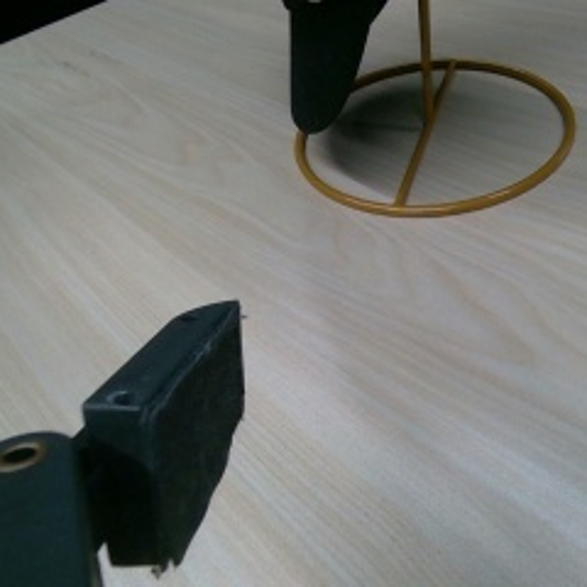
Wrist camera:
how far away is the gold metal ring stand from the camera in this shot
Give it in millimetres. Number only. 342
